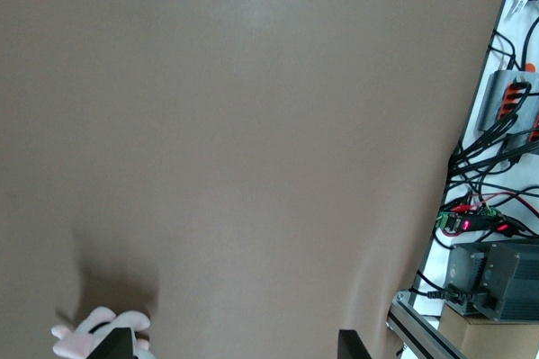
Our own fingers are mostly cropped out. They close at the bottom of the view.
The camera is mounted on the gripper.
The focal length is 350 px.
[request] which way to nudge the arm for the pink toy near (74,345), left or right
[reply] Looks like left.
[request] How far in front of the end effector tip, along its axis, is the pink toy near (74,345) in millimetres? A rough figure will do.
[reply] Looks like 262 mm.
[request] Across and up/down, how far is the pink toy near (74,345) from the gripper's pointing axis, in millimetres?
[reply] It's 222 mm to the left and 120 mm down.
